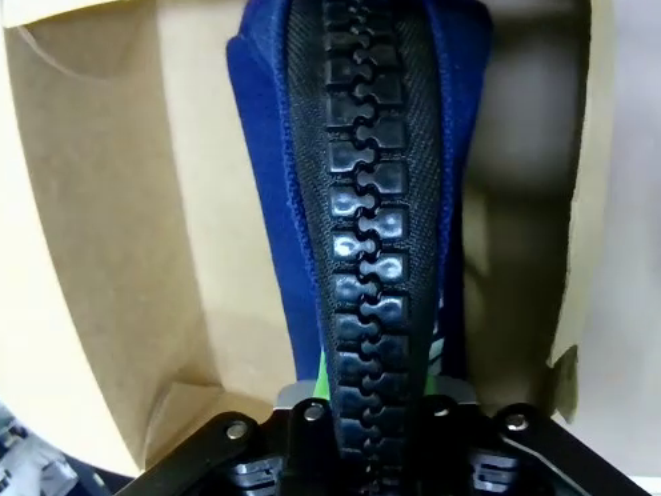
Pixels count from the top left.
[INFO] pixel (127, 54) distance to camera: 18.8 centimetres
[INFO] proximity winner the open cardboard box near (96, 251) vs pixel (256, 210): The open cardboard box near (96, 251)
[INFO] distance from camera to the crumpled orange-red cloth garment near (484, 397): Can't see any crumpled orange-red cloth garment
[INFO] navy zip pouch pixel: (361, 171)
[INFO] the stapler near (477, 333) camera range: Not in the image
